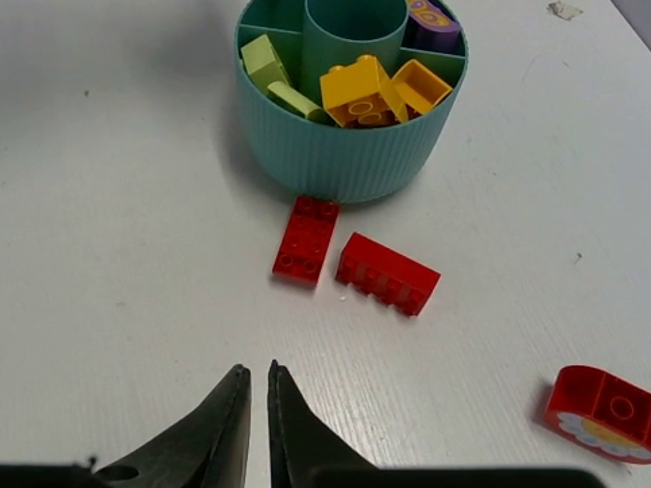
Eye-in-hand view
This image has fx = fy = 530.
The small green brick at (262, 62) is the destination. Which way should the orange lego at (360, 96) be pushed: left or right? left
Is a finger opening of 9cm too small for the orange lego at (360, 96)? Write 1 for yes and 0 for no. 0
Relative to the teal cup at (345, 166), where is the small green brick at (262, 62) along the camera's left/right, up/down and forward/back axes? [cm] 5.3cm left / 6.2cm up / 1.1cm back
